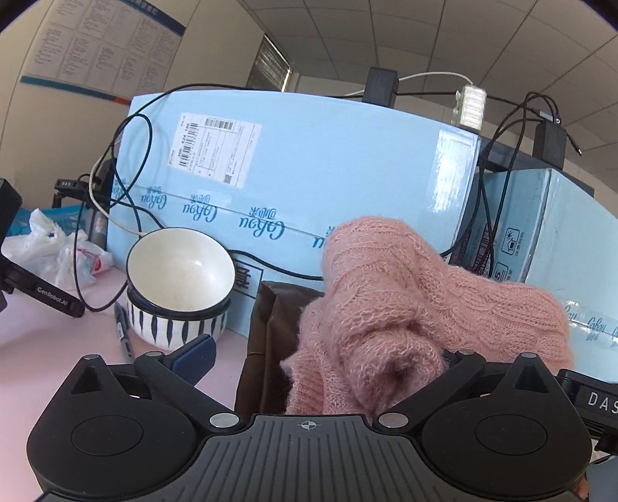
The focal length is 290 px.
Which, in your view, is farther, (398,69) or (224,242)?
(398,69)

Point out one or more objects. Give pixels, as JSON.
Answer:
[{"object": "pink knitted sweater", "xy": [389, 309]}]

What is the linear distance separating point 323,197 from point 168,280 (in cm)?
17.5

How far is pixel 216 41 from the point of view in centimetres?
189.5

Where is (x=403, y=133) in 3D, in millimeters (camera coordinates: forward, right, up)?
(236, 85, 122)

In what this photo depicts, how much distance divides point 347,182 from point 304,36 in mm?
3316

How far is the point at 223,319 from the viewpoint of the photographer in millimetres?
269

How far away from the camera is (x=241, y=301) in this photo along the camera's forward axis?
31.2 cm

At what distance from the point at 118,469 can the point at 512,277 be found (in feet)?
1.020

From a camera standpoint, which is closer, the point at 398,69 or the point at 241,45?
the point at 241,45

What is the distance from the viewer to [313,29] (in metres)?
2.262

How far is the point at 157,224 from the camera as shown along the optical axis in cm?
34.1

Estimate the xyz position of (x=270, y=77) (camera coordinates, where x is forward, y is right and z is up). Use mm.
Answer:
(3038, -497, 2360)

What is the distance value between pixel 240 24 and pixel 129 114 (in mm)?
2795

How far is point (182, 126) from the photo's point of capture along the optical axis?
12.16 inches

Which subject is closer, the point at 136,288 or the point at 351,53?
the point at 136,288

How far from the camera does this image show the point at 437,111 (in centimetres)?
337.2

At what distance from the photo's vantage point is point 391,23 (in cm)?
184.7
